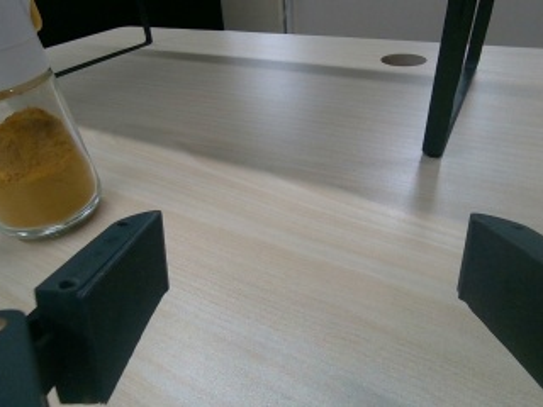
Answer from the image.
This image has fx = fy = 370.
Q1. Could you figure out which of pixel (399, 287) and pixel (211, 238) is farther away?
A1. pixel (211, 238)

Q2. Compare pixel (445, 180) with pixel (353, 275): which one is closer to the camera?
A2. pixel (353, 275)

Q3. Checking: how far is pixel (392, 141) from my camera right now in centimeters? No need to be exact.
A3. 31

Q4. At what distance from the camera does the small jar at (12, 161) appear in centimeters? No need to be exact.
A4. 21

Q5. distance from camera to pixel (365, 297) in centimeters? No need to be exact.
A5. 18

